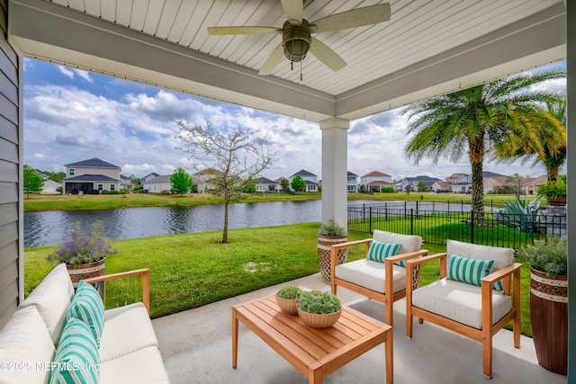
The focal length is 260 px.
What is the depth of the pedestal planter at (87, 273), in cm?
251.5
